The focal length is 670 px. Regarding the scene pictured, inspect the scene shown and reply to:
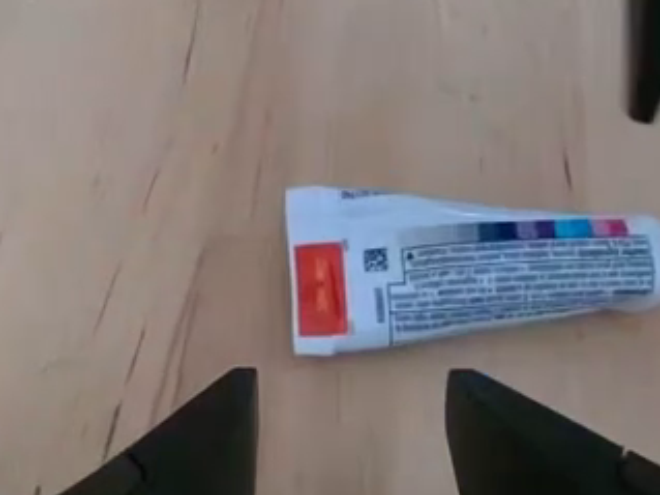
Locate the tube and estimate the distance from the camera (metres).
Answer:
(507, 282), 0.139 metres

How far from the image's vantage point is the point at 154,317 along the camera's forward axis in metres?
0.136

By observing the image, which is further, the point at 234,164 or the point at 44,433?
the point at 234,164

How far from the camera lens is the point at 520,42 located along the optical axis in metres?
0.195

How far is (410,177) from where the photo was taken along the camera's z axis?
0.545 feet

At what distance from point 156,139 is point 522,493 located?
0.367 feet

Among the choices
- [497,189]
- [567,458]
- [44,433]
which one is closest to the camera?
[567,458]

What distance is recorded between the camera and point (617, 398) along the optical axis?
153 mm

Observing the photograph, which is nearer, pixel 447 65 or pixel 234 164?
pixel 234 164

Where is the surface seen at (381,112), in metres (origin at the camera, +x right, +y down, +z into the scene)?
(0.013, -0.034, 0.172)

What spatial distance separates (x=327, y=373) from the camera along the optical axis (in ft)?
0.457

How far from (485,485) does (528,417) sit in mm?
12

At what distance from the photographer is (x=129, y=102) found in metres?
0.156

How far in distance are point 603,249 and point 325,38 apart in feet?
0.289

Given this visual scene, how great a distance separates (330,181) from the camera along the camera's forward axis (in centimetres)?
16.0

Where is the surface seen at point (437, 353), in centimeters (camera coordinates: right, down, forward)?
(2.3, 2.3, 14.7)

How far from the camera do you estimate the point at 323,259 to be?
5.56 inches

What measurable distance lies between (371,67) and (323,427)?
9.5 centimetres
